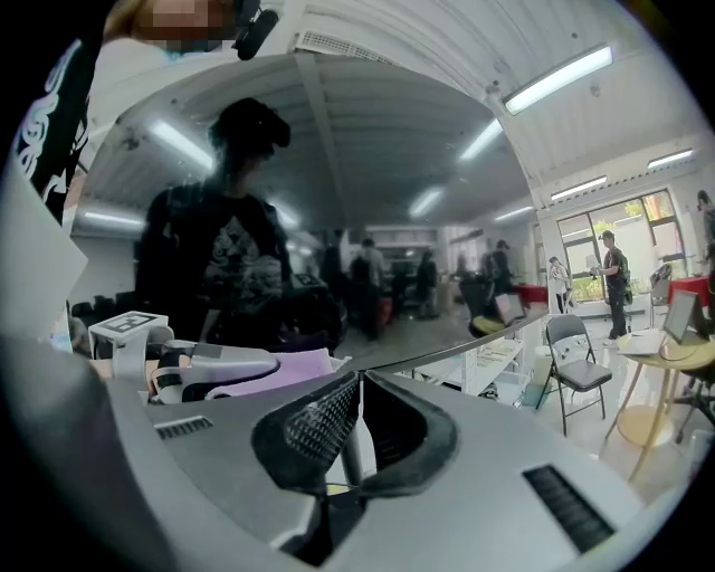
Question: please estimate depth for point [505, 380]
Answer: 943 mm

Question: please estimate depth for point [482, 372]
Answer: 839 mm

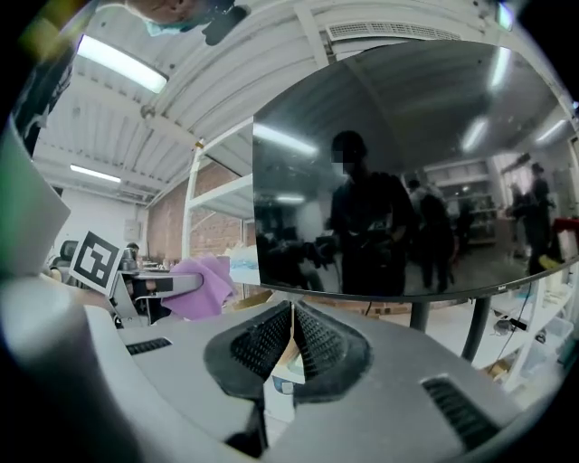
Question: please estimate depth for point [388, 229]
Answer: 231 mm

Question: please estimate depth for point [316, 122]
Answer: 316 mm

